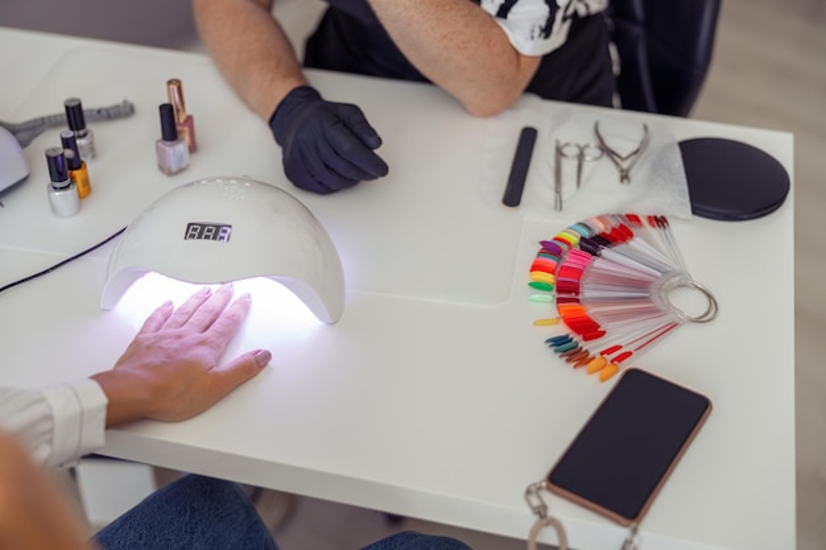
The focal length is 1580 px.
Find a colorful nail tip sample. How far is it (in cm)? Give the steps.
Pixel: (611, 289)
Endpoints: (545, 340), (676, 243)
Apparent span = sqrt((676 - 545)^2 + (340 - 243)^2) = 163 px
True span ≈ 15.4 cm
Depth = focal length * true span / apparent span = 1580 * 15.4 / 163 = 149.3 cm
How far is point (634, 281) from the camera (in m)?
1.50
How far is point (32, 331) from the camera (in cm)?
142.9
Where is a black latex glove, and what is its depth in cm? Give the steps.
Pixel: (325, 143)
Endpoints: (277, 107), (375, 178)
Apparent span = sqrt((375 - 277)^2 + (178 - 107)^2) = 121 px
True span ≈ 12.1 cm
Depth = focal length * true span / apparent span = 1580 * 12.1 / 121 = 158.0 cm
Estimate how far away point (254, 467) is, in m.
1.34
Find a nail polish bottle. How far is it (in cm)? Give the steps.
Pixel: (182, 114)
Endpoints: (170, 78), (194, 152)
Apparent span = sqrt((194 - 170)^2 + (152 - 78)^2) = 78 px
True span ≈ 8.0 cm
Depth = focal length * true span / apparent span = 1580 * 8.0 / 78 = 162.1 cm
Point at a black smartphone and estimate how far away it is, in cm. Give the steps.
Pixel: (630, 446)
Endpoints: (578, 503), (682, 387)
Apparent span = sqrt((682 - 578)^2 + (503 - 387)^2) = 156 px
True span ≈ 13.2 cm
Depth = focal length * true span / apparent span = 1580 * 13.2 / 156 = 133.7 cm
